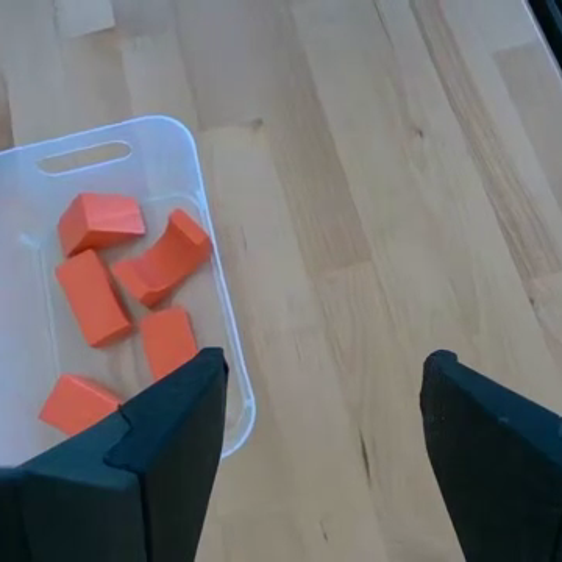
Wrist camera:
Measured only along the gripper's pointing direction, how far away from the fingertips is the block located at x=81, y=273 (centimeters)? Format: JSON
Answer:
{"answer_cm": 22.5}
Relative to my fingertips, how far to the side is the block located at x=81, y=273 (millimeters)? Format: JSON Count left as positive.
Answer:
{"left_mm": 141}
